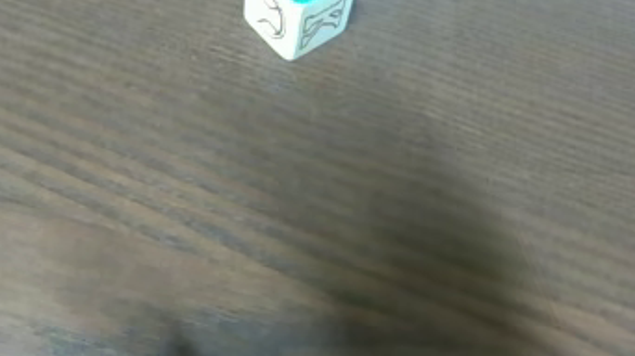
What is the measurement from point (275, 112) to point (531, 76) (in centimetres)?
10.4

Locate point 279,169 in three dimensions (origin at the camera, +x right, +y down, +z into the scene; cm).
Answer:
(-1.3, -0.3, 20.5)

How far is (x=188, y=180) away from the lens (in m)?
0.20

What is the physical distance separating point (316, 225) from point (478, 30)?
113 millimetres

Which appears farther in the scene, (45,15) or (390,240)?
(45,15)

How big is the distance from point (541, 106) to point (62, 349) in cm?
18.9

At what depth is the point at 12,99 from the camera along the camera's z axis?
20.3cm

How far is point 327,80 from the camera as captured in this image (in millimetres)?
226

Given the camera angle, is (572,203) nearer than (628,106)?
Yes

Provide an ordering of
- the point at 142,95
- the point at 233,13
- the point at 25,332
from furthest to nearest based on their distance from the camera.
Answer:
the point at 233,13, the point at 142,95, the point at 25,332

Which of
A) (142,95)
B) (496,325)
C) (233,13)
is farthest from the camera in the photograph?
(233,13)

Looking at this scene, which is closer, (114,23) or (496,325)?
(496,325)

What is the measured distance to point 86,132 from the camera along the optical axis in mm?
201

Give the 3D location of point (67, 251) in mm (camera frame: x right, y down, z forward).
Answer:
(-77, 23, 181)

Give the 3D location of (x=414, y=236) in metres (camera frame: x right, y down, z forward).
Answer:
(0.032, 0.019, 0.201)

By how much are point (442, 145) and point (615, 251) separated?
68 mm

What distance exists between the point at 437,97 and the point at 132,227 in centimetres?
12.1

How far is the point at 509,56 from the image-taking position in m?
0.25

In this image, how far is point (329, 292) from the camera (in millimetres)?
188

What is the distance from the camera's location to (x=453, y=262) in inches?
7.83

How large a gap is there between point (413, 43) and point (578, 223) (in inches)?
3.59

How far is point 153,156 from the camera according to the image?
0.657 ft

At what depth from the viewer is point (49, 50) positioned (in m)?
0.21
